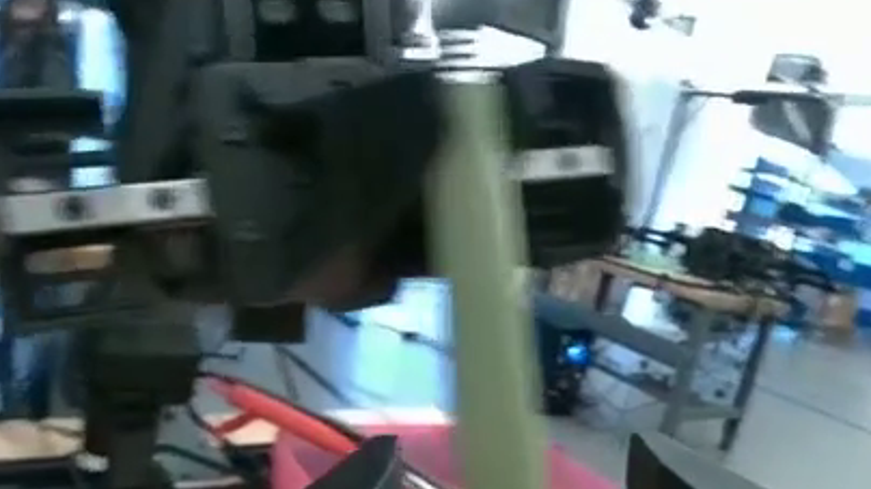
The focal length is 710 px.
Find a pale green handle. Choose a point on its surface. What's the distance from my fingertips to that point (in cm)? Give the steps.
Where the fingertips would meet: at (530, 469), depth ≈ 10.9 cm
Pale green handle: at (473, 190), depth ≈ 13.3 cm
Forward = object depth - fingertip depth = 13.3 - 10.9 = 2.4 cm
Right of the fingertips ≈ -0.8 cm
Down from the fingertips ≈ -4.8 cm
Total distance = √(forward² + right² + down²) = √(2.4² + (-0.8)² + (-4.8)²) = 5.4 cm
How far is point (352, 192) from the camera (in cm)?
14.6
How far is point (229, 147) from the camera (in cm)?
16.6
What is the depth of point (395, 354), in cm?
415.6
